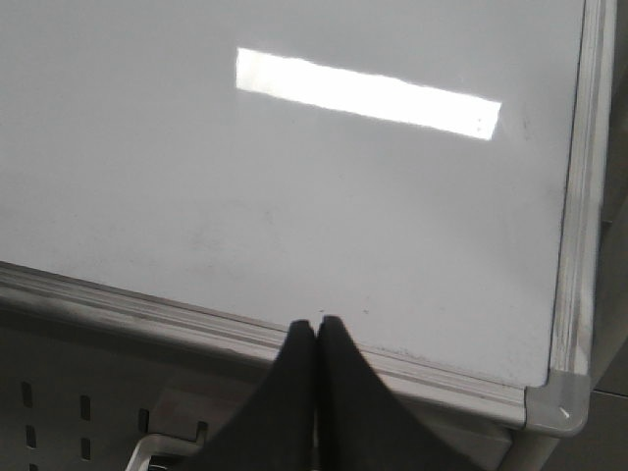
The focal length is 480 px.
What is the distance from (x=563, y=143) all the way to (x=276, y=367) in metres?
0.240

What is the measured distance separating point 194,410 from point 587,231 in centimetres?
22.8

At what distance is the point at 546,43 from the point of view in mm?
284

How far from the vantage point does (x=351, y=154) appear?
262mm

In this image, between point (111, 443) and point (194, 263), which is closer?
point (194, 263)

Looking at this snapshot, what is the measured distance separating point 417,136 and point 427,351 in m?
0.115

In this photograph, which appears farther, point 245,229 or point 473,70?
point 473,70

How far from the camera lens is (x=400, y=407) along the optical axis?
7.7cm

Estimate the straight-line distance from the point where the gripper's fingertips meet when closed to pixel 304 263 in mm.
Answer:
130

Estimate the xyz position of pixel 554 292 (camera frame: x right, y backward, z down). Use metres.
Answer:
(0.120, -0.245, 0.034)

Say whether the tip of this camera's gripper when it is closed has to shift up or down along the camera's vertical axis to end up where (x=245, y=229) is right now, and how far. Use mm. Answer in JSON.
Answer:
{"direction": "up", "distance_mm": 30}

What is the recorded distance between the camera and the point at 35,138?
25.4 centimetres

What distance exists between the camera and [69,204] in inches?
9.73

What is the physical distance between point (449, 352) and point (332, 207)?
0.306 ft

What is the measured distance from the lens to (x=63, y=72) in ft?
0.864

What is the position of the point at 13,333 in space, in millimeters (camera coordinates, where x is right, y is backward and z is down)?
(-152, -242, 54)

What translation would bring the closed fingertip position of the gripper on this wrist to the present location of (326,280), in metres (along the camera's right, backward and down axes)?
(0.004, -0.127, -0.004)

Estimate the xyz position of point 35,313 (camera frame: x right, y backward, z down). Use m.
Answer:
(-0.134, -0.231, 0.042)

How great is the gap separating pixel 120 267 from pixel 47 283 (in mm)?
34

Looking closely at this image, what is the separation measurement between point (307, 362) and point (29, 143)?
0.230 m

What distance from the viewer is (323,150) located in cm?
26.2

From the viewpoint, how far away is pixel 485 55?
0.918 feet

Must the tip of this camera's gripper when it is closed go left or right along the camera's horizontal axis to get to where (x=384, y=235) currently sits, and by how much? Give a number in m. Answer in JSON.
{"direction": "right", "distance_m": 0.034}

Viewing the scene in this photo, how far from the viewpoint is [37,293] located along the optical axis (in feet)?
0.759

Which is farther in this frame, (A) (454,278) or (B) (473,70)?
(B) (473,70)
